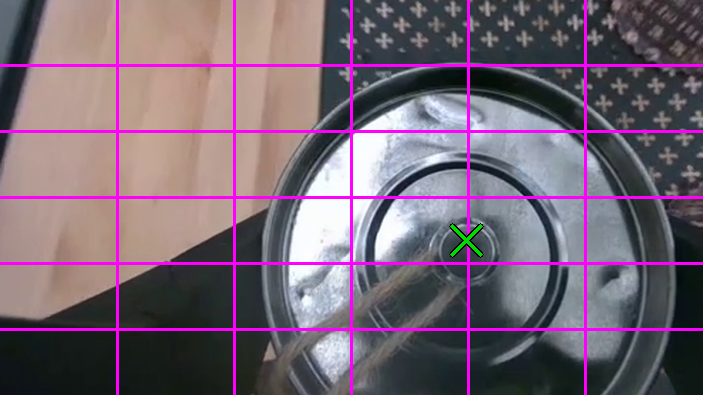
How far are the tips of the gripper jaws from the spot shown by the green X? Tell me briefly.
roughly 1.8 cm
